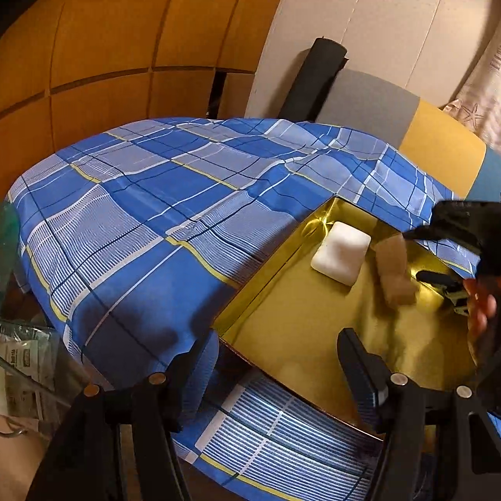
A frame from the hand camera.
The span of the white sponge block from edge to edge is 2 inches.
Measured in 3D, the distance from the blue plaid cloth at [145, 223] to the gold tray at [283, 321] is 8 inches.
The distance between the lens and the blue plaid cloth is 10 inches.
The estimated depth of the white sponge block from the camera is 11 inches.
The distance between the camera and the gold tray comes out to 9 inches.
